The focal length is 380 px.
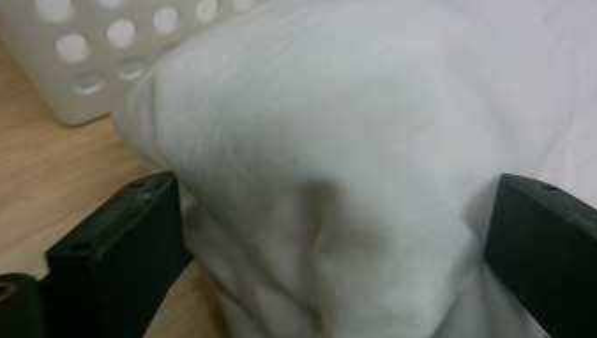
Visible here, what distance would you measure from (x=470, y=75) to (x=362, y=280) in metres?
0.062

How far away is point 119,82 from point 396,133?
4.01 inches

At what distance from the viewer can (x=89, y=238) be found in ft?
0.215

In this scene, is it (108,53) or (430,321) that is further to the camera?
(108,53)

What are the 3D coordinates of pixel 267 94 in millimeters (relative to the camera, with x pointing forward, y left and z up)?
(89, 7, 17)

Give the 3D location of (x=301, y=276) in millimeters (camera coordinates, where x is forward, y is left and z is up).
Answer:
(88, -1, -25)

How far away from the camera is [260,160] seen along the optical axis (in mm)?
86

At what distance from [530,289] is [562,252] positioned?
0.041 feet

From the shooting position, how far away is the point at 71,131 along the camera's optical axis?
14.4 centimetres

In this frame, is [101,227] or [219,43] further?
[219,43]

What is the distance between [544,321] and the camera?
7.7cm

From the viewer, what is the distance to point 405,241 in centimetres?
8.1

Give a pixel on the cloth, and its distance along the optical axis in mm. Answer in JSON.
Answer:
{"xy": [324, 190], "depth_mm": 82}

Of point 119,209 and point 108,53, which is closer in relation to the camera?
point 119,209

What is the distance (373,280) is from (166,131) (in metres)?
0.060

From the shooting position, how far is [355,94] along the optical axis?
8.9 cm

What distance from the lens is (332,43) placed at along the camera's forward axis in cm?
9.5

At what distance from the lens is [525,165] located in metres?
0.106
